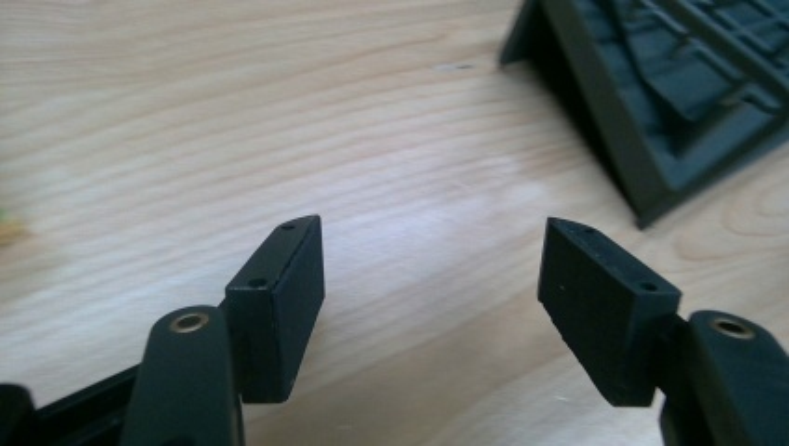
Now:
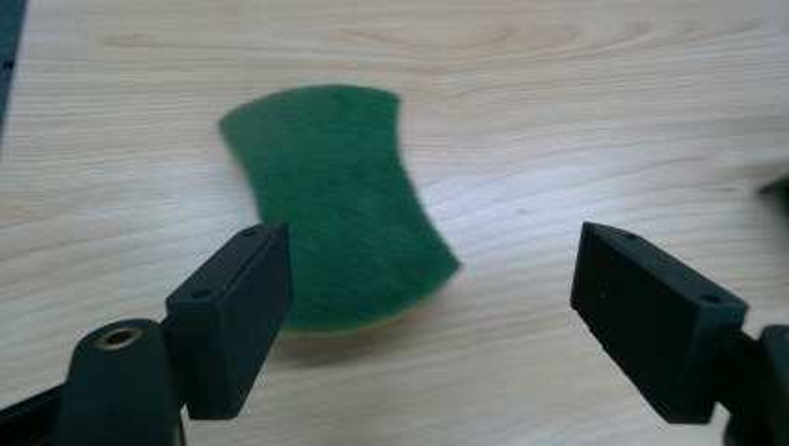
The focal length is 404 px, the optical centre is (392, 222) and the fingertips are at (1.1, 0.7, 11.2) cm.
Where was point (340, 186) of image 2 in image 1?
out of view
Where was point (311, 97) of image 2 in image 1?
out of view
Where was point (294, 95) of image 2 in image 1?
out of view
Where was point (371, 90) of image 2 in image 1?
out of view
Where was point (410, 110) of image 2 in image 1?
[8, 24]
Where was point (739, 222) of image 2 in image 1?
[482, 97]
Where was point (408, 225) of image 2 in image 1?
out of view
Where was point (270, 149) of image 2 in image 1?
out of view
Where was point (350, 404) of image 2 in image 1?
out of view
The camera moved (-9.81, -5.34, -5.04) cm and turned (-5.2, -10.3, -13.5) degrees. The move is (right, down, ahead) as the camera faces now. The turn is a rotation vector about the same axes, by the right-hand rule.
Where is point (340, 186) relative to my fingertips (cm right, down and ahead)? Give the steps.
Same point in image 1: out of view, so can't triangulate
Depth: about 15.1 cm
Right of the camera = (x - centre x) * depth / focal length = (340 - 392) * 15.1 / 404 = -1.9 cm
Down from the camera = (y - centre y) * depth / focal length = (186 - 222) * 15.1 / 404 = -1.3 cm
From the fingertips = (right, down, depth) - fingertips = (-1.9, -1.3, 15.1) - (1.1, 0.7, 11.2) = (-3.0, -2.0, 3.9) cm
Is that point where the fingertips would close? no
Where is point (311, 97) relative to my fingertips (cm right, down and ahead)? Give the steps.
Same point in image 1: out of view, so can't triangulate
Depth: about 16.5 cm
Right of the camera = (x - centre x) * depth / focal length = (311 - 392) * 16.5 / 404 = -3.3 cm
Down from the camera = (y - centre y) * depth / focal length = (97 - 222) * 16.5 / 404 = -5.1 cm
From the fingertips = (right, down, depth) - fingertips = (-3.3, -5.1, 16.5) - (1.1, 0.7, 11.2) = (-4.4, -5.8, 5.3) cm
Is that point where the fingertips would close? no
